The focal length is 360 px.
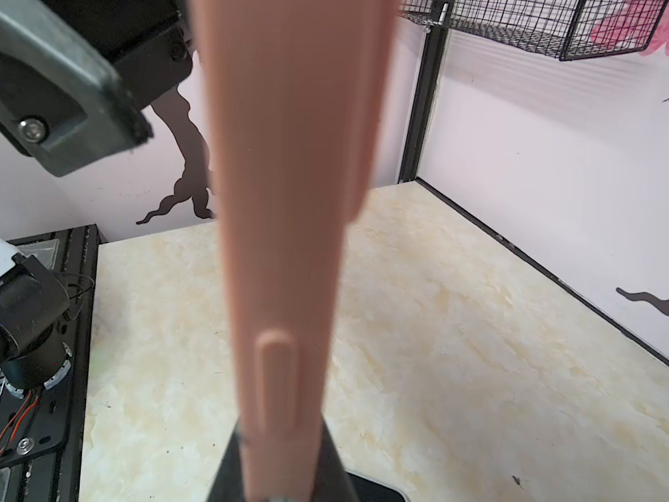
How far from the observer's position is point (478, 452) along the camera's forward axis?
1.413ft

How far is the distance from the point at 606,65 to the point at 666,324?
34.8cm

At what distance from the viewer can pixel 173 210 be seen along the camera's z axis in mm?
714

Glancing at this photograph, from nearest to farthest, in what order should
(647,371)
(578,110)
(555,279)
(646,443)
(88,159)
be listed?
(88,159) → (646,443) → (647,371) → (578,110) → (555,279)

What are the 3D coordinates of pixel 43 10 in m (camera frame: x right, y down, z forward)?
(-0.064, -0.050, 0.067)

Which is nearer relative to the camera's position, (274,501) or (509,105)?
(274,501)

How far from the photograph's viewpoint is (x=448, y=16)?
2.371 feet

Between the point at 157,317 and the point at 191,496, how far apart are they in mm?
231

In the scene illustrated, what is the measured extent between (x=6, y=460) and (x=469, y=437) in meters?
0.481

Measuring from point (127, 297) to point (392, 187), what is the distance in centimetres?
60.3

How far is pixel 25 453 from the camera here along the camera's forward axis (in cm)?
34.5

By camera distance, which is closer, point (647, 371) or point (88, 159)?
point (88, 159)

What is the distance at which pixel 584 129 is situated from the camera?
0.610 metres

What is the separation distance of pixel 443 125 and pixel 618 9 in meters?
0.345

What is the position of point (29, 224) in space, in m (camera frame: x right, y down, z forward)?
(-0.571, -0.045, 0.598)

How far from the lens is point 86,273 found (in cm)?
54.4

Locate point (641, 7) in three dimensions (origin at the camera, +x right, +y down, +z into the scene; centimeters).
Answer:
(38.6, -29.3, 50.0)

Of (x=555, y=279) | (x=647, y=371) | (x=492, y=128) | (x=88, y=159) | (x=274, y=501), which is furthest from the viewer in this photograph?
(x=492, y=128)

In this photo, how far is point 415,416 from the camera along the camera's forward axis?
0.449 m

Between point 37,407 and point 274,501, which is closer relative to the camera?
point 274,501

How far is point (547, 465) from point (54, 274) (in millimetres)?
555

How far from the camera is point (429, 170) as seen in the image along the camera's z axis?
906mm

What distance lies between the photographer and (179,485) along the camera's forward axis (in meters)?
0.358
